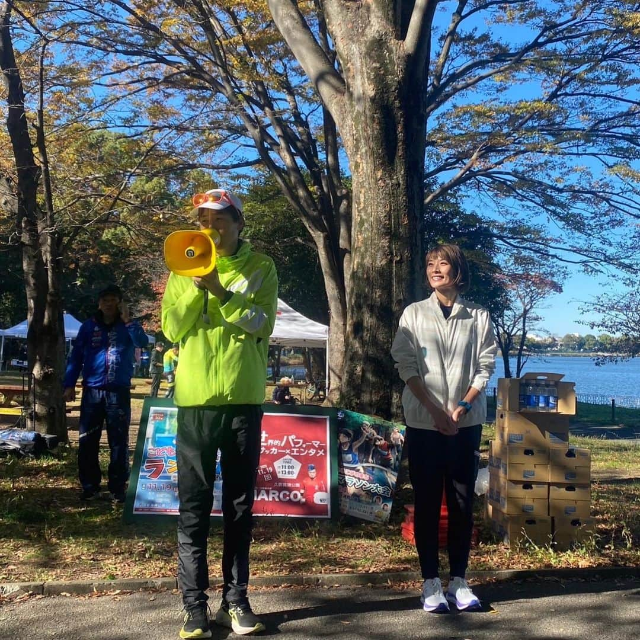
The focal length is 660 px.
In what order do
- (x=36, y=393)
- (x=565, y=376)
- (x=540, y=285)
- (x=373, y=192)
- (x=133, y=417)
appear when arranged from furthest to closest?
(x=540, y=285), (x=133, y=417), (x=36, y=393), (x=373, y=192), (x=565, y=376)

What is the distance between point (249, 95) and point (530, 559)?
9832 mm

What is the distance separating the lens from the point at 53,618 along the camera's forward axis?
3361 millimetres

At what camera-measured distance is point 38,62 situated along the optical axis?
9.12 meters

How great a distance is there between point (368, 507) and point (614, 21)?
33.4ft

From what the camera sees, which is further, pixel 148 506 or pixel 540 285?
pixel 540 285

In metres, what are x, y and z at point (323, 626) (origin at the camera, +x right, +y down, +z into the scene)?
(0.02, 1.53, 3.33)

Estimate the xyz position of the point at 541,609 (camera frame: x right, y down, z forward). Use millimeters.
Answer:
(1207, 1579, 3619)

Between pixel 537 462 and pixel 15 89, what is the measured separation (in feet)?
26.3

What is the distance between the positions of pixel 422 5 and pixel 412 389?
3.94 meters

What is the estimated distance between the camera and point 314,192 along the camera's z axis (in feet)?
44.2

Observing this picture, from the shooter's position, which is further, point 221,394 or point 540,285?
point 540,285

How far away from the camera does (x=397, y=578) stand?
4008mm

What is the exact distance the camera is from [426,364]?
3703 millimetres

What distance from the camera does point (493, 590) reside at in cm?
390

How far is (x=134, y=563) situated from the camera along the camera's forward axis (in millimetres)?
4125

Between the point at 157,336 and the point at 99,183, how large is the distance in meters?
27.5

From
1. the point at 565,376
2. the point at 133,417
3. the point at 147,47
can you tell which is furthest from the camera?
the point at 133,417

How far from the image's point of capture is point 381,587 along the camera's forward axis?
12.9ft

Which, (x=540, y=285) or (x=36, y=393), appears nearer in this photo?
(x=36, y=393)

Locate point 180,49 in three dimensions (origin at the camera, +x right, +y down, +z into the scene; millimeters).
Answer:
(-2465, -4778, 11719)

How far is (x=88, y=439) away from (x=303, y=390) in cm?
2427

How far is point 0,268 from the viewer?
36.2 m
